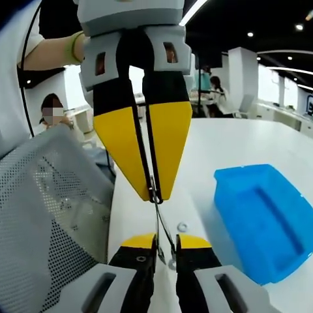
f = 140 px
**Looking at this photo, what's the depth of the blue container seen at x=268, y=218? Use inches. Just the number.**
5.5

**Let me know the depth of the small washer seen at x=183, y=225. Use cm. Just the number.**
16.5

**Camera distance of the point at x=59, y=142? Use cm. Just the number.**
18.4

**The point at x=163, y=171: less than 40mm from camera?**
no

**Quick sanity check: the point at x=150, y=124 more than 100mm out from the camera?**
no

